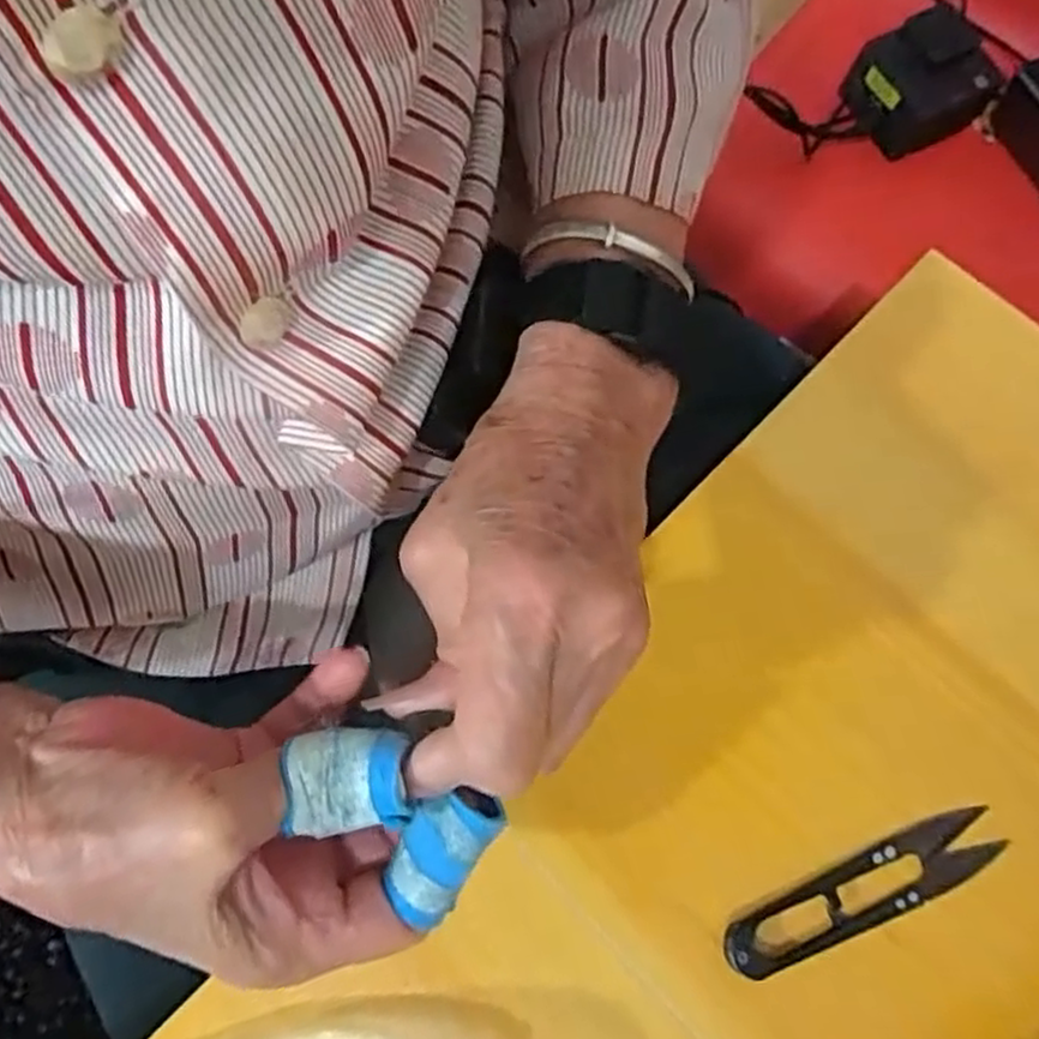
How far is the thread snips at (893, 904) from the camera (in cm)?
29.1
